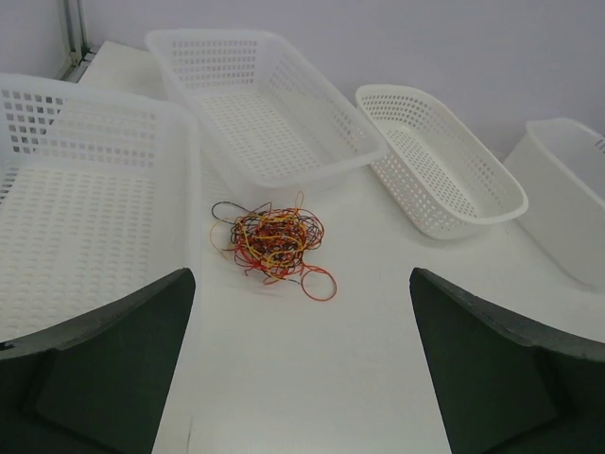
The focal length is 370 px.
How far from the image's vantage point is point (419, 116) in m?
0.82

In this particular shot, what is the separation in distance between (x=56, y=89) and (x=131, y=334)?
467 mm

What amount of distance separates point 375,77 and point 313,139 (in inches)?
9.19

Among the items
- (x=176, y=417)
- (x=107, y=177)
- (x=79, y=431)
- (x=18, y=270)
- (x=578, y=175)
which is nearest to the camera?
(x=79, y=431)

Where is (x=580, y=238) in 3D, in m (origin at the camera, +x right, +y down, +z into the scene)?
(0.498, 0.010, 0.661)

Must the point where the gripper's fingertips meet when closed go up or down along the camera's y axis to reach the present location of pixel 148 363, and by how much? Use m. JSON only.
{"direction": "down", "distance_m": 0.021}

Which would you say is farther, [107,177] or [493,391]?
[107,177]

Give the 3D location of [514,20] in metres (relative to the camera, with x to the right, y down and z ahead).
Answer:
(0.400, -0.405, 0.699)

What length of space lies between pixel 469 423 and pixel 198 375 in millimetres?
341

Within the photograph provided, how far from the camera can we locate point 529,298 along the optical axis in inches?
24.82

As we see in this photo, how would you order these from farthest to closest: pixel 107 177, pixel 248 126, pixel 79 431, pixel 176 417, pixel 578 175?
pixel 578 175, pixel 248 126, pixel 107 177, pixel 176 417, pixel 79 431

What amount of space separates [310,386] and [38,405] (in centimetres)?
38.5

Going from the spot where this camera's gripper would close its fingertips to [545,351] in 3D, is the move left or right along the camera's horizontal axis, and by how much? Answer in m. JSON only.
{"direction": "right", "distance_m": 0.046}

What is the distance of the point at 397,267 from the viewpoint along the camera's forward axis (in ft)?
1.88

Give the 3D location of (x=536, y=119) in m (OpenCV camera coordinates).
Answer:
(0.556, -0.272, 0.881)

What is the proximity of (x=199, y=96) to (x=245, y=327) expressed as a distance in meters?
0.44

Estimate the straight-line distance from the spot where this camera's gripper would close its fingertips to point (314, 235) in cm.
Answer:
38.6

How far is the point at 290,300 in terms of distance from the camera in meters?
0.47

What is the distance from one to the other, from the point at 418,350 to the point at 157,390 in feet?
1.45

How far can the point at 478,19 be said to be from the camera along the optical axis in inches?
27.37

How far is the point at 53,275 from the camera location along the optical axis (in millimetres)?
394

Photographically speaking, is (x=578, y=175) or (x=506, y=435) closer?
(x=506, y=435)

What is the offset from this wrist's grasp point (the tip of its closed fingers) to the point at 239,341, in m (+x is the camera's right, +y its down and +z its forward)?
(-0.073, 0.106, 0.271)

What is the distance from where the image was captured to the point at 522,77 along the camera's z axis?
0.79 m

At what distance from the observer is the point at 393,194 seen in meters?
0.66

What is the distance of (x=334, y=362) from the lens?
1.455ft

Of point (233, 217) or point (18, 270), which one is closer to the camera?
point (18, 270)
